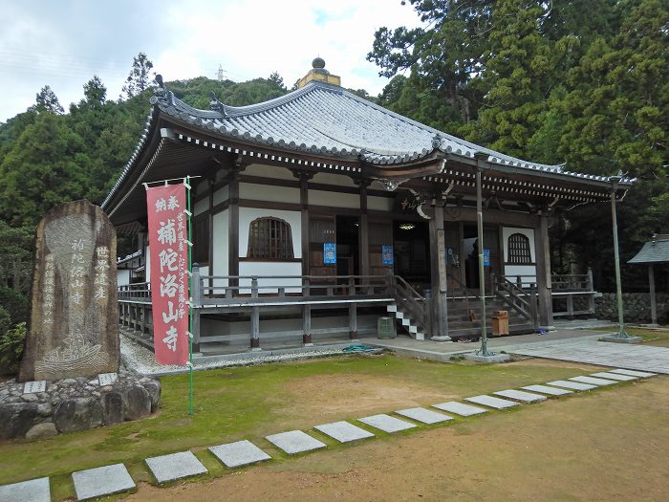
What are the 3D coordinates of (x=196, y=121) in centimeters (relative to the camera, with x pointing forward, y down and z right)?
(872, -255, -273)

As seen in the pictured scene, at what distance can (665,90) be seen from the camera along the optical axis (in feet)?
53.3

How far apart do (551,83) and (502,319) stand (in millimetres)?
17547

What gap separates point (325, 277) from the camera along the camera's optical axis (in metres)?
11.0

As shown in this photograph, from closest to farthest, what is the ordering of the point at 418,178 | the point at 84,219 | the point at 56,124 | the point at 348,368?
the point at 84,219
the point at 348,368
the point at 418,178
the point at 56,124

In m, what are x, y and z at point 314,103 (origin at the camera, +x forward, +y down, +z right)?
(16.73, -5.59, -0.74)

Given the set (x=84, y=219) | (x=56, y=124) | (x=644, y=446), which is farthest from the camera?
(x=56, y=124)

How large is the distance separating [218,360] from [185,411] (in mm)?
3737

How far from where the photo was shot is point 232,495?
3283mm

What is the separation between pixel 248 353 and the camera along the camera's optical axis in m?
9.88

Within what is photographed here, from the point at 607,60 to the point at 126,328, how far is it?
22.3 meters

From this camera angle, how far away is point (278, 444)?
4285mm

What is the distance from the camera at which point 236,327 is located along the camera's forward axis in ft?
36.3

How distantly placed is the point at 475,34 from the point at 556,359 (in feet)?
85.3

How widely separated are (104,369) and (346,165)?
7384mm

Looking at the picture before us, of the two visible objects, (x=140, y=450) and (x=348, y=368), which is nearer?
(x=140, y=450)

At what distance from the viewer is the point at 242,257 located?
10852mm

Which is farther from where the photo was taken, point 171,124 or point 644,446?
point 171,124

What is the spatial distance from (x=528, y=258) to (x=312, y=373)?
1089 cm

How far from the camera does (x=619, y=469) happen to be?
3.68 m

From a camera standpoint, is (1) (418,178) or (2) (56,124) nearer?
(1) (418,178)

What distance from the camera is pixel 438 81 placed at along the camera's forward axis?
30156mm

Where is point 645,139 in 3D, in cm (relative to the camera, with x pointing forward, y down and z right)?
(1636, -415, 1156)
